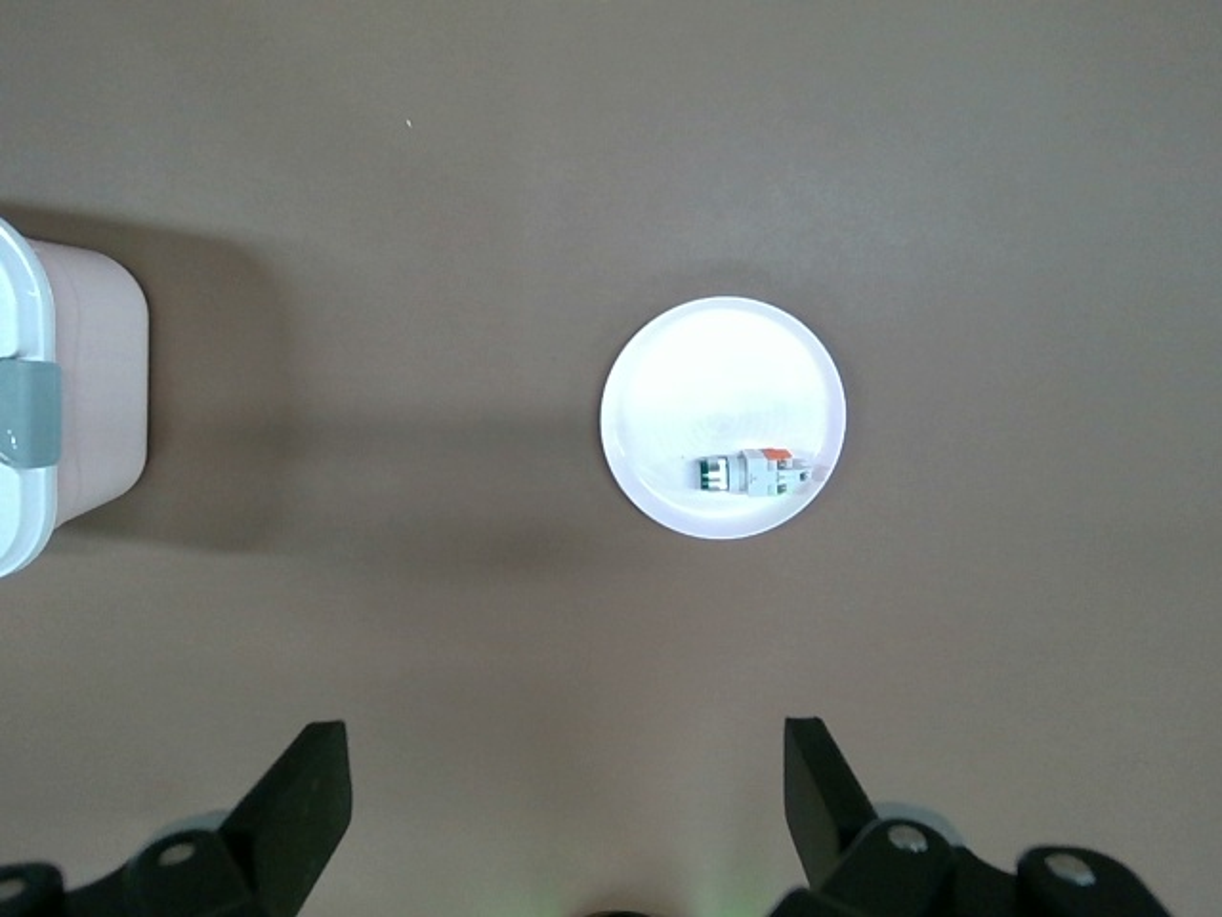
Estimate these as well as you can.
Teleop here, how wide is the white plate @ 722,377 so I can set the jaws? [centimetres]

18.6 cm

